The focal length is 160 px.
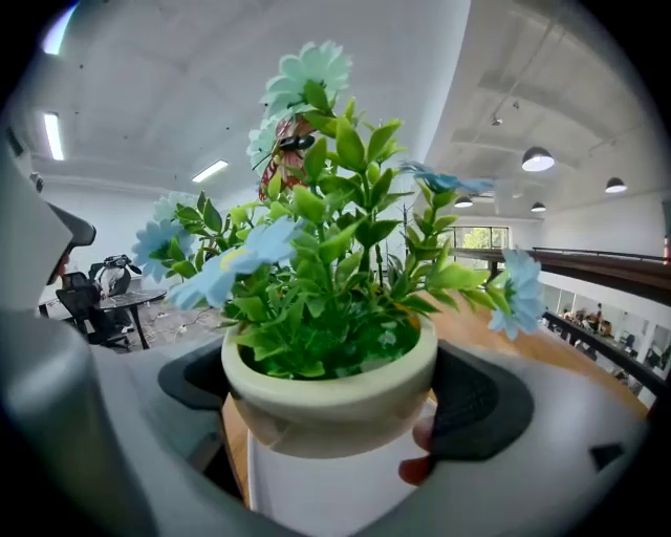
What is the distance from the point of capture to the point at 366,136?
269.9 cm

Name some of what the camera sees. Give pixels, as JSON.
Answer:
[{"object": "pale pot", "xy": [326, 379]}]
